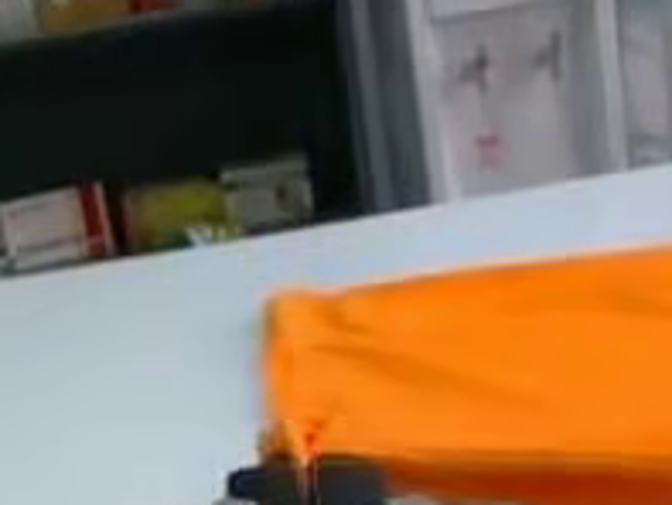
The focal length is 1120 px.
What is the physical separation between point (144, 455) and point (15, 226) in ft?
4.780

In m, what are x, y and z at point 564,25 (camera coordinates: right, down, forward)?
(0.318, -0.320, 1.599)

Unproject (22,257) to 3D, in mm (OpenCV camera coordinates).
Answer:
(-519, 8, 1813)

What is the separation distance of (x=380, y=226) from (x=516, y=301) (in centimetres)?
16.2

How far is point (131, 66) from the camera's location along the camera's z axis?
1.860m

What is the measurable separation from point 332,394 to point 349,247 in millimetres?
192

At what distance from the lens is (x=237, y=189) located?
185.8cm

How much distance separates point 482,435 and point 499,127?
50.21 inches

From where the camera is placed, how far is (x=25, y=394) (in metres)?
0.505

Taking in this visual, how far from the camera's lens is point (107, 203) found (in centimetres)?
190.9

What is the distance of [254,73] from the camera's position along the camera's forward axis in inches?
74.27

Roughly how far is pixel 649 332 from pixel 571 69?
121.5cm

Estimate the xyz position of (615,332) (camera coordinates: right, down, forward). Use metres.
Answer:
(0.114, 0.033, 0.473)

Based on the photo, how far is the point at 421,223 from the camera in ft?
2.142

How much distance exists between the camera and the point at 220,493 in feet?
1.311

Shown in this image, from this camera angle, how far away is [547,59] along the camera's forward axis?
5.293 ft

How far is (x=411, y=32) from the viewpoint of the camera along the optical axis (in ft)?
5.105
